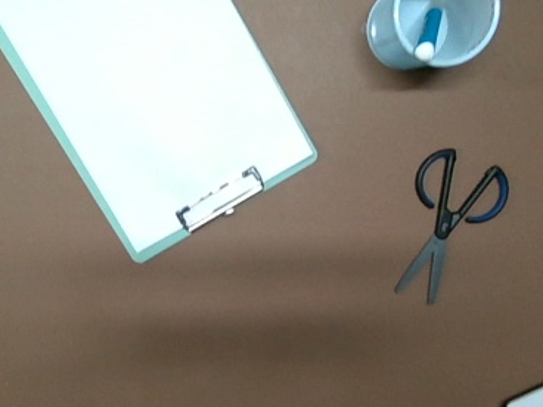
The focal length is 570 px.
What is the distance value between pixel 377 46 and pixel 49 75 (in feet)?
1.07

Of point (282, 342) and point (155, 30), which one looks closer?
point (155, 30)

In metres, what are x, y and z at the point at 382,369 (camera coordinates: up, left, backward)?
(-0.182, -0.121, -0.629)

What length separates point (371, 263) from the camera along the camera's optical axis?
2.013ft

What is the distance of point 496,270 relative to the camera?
626 mm

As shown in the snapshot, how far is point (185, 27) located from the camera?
1.863 feet

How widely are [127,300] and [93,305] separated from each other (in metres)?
0.04

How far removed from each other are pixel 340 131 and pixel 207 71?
148 mm

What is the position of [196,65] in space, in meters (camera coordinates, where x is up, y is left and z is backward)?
(0.138, 0.075, -0.573)

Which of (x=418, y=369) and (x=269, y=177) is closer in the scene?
(x=269, y=177)

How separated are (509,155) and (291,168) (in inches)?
8.90

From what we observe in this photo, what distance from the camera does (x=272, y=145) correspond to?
0.59 meters

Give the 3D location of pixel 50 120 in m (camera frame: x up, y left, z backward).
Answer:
(0.085, 0.225, -0.567)

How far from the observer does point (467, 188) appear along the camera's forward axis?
2.009 ft

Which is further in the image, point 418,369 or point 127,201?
point 418,369

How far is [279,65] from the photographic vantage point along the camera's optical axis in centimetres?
58.2

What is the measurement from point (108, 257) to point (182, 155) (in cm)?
13.3

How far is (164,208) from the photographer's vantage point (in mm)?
586

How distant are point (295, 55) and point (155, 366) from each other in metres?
0.36

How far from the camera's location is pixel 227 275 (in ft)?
1.98

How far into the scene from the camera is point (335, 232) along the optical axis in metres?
0.61
